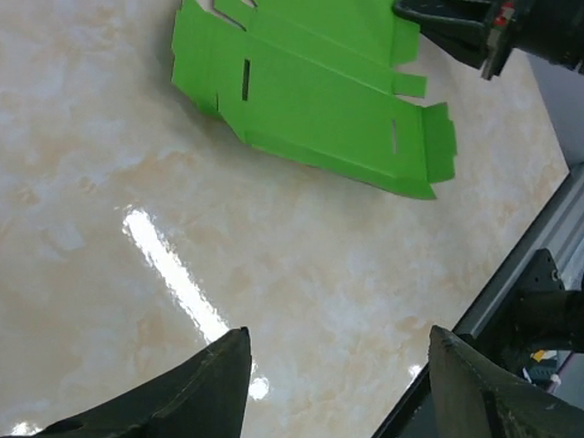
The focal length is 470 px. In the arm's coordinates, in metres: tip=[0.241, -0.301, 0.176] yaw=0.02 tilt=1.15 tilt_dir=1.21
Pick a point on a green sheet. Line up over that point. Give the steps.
Green sheet: at (300, 77)
Going straight down, the gripper lands at: (164, 341)
Offset right in the image ≈ 0.083 m
Offset up in the image ≈ 0.189 m
Image right, in the arm's axes = (cos(yaw), sin(yaw)) = (cos(0.02), sin(0.02)) = (1.000, 0.020)
Image up, in the arm's axes = (-sin(yaw), cos(yaw)) = (-0.020, 1.000)
Move = offset right · image right + offset up · image up = 0.083 · (1.000, 0.020) + 0.189 · (-0.020, 1.000) = (0.079, 0.191) m
Target = tip + move = (0.241, -0.301) + (0.079, 0.191) = (0.320, -0.110) m
Length of the move = √(0.079² + 0.191²) = 0.207 m
Lined up already (within 0.02 m)? 0.207 ≥ 0.02, so no
